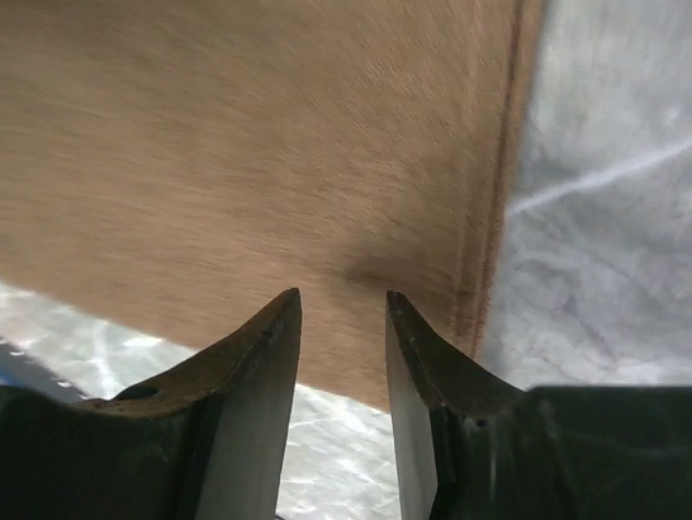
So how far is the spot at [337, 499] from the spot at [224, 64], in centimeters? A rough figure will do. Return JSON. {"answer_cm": 26}
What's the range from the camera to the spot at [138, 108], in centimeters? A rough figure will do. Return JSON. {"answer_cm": 15}
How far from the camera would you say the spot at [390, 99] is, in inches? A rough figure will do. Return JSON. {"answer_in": 5}
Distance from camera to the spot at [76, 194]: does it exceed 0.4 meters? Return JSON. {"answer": false}
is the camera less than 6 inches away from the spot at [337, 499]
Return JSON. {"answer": false}
